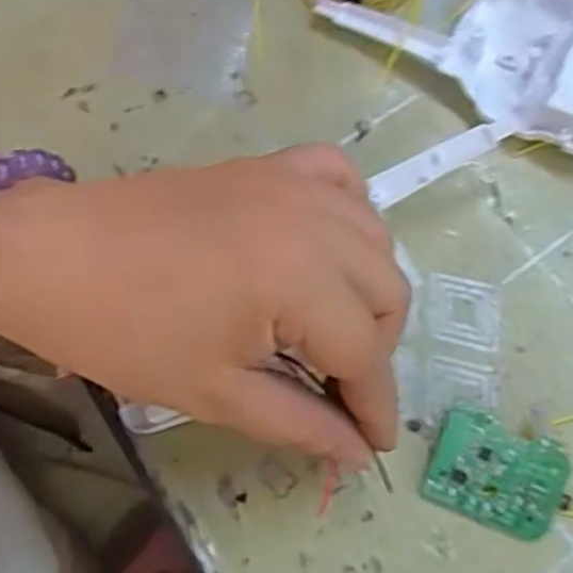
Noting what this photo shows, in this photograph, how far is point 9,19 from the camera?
0.333m

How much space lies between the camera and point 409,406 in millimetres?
271

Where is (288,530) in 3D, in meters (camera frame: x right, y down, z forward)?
(0.001, 0.079, 0.262)

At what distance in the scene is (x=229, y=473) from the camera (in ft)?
0.882

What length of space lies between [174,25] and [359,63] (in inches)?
3.22

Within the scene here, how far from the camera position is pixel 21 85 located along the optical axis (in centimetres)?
32.0

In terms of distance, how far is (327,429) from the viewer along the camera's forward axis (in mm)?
227

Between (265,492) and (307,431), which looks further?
(265,492)

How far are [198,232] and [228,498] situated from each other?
0.348 feet

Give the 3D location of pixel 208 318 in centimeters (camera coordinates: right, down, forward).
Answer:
(-1.9, 0.8, 19.8)

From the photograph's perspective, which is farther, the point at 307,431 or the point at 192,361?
the point at 307,431

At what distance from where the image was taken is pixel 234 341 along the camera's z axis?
0.201m

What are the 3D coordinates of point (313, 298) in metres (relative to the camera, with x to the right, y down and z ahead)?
(0.007, 0.003, 0.198)

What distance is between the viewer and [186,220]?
0.672 ft

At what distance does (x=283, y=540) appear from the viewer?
262 mm

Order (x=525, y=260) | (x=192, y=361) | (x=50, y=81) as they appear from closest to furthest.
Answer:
1. (x=192, y=361)
2. (x=525, y=260)
3. (x=50, y=81)

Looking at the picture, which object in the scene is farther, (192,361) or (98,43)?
(98,43)

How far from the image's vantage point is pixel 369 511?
0.262 meters

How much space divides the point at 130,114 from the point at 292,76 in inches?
2.66

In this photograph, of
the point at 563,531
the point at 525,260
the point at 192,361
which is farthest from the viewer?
the point at 525,260

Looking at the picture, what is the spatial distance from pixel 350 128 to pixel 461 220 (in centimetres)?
5.9

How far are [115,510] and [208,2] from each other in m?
0.270

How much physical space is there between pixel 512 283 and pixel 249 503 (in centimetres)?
12.1
